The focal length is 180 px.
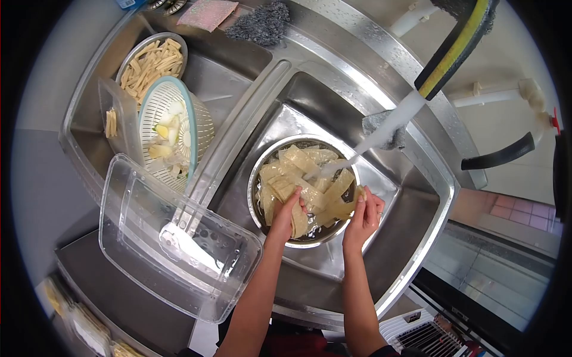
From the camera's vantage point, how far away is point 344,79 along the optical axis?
308 mm

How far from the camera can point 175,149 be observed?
0.43m

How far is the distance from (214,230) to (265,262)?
0.367 ft

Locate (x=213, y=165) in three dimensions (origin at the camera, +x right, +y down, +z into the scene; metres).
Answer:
(-0.127, -0.020, 0.286)

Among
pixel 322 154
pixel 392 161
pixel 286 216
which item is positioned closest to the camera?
pixel 286 216

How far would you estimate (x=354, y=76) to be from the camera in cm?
30.9

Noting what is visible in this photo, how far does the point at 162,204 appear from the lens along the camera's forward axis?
268 millimetres

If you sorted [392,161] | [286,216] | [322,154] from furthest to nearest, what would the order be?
[392,161] > [322,154] > [286,216]

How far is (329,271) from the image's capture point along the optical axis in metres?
0.55

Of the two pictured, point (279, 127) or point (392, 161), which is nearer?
point (279, 127)

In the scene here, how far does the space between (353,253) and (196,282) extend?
1.045 ft

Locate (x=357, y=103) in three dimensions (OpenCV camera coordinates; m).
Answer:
(0.131, -0.144, 0.315)

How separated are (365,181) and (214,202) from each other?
45.9cm

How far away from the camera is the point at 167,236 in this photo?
27.5 cm

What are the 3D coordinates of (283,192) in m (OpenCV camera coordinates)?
(-0.015, 0.032, 0.402)

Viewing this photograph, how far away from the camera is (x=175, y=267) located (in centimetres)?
28.0

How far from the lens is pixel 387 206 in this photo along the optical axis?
60.3 centimetres

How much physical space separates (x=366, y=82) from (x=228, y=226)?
36.8 centimetres

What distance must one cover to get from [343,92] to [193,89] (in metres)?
0.43

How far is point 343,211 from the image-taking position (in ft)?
1.53

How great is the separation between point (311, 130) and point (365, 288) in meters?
0.41
